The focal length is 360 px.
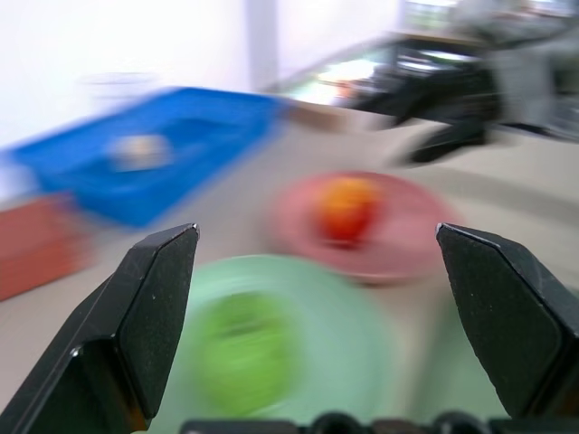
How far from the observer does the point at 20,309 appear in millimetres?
309

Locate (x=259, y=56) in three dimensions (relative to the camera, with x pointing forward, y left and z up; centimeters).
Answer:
(88.2, 7.4, 40.1)

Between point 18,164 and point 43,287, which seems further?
point 18,164

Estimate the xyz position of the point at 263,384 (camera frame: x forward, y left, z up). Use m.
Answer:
(0.202, 0.014, -0.095)

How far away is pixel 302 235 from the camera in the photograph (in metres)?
0.371

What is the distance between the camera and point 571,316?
0.059 m

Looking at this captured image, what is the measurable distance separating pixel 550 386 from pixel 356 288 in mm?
252

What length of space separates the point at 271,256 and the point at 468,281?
239 mm

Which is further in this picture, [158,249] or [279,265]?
[279,265]

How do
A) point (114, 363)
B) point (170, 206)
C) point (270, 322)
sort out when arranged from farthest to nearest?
point (170, 206) → point (270, 322) → point (114, 363)

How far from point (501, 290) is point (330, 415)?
0.045 m

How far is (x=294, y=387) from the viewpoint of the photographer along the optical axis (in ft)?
0.759

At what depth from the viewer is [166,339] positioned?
3.03 inches

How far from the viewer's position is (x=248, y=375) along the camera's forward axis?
0.635 ft

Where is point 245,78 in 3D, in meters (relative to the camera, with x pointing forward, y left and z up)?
(0.859, 0.105, 0.337)

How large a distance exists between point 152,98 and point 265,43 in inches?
15.64

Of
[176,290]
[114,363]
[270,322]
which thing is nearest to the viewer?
[114,363]

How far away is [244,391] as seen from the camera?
7.67 inches

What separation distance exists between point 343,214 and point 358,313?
0.100m

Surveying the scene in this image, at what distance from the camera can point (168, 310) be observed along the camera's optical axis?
78 mm

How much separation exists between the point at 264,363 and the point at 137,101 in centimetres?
54.0

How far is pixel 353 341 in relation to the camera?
25.3cm

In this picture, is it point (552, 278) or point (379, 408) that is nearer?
point (552, 278)
